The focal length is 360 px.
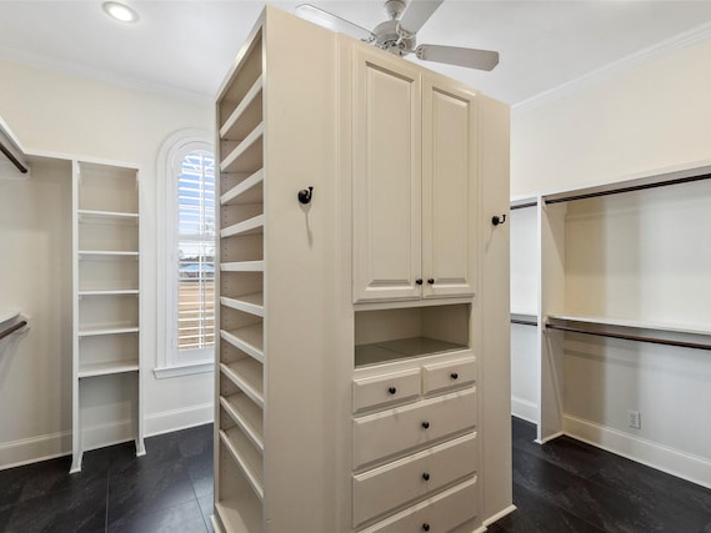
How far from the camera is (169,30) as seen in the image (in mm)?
2380

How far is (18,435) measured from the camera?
268 cm

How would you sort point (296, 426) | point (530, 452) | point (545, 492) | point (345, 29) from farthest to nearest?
point (530, 452), point (545, 492), point (345, 29), point (296, 426)

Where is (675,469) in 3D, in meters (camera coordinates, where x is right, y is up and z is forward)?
(2.23, -1.41, 2.44)

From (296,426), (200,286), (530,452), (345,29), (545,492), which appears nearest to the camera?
(296,426)

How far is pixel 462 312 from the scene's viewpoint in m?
2.03

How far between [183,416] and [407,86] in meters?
3.19

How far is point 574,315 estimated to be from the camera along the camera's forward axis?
303 centimetres

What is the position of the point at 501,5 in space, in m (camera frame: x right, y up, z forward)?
(0.87, 1.55, 2.11)

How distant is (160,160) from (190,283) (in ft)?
3.58

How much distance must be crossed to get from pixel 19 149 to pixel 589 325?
4248 mm

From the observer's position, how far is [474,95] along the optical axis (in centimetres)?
192

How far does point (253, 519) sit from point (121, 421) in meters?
1.84

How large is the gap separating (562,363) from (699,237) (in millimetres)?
1393

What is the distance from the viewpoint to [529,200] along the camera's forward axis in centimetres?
307

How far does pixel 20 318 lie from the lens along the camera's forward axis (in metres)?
2.62

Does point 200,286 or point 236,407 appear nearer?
point 236,407

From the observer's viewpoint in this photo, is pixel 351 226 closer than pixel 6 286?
Yes

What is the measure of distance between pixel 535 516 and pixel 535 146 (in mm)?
3027

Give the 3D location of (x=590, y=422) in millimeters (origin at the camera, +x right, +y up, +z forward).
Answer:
(1964, -1303, 2947)

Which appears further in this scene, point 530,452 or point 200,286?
point 200,286

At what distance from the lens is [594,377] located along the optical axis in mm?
2946

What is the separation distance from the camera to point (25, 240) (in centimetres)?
269
